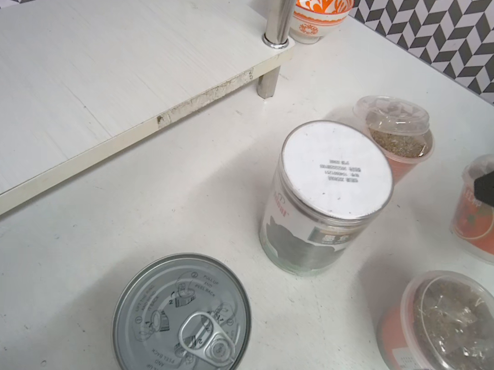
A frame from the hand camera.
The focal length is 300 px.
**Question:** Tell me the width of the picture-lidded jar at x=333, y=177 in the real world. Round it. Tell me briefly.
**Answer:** For the picture-lidded jar at x=333, y=177, the width is 3 inches.

